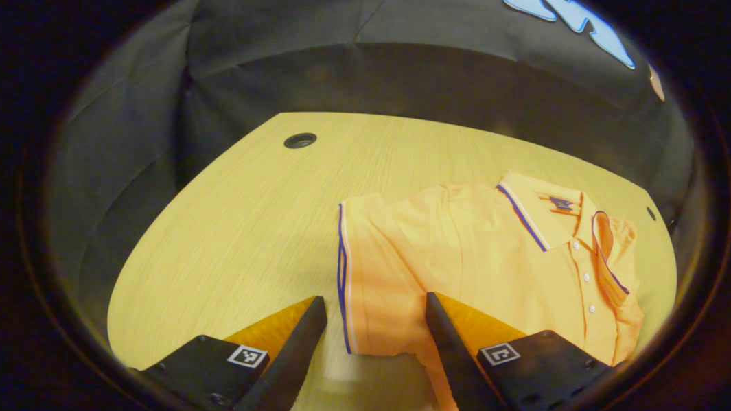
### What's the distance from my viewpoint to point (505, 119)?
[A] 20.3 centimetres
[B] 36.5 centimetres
[B] 36.5 centimetres

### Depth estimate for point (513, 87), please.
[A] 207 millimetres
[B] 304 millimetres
[B] 304 millimetres

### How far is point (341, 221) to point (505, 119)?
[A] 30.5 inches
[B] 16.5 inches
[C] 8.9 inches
[B] 16.5 inches

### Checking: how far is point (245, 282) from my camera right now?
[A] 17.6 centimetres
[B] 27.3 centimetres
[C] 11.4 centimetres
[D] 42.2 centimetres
[A] 17.6 centimetres

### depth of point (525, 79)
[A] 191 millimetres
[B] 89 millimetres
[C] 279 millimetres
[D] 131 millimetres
[C] 279 millimetres

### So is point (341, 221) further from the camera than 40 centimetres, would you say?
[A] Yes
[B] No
[B] No

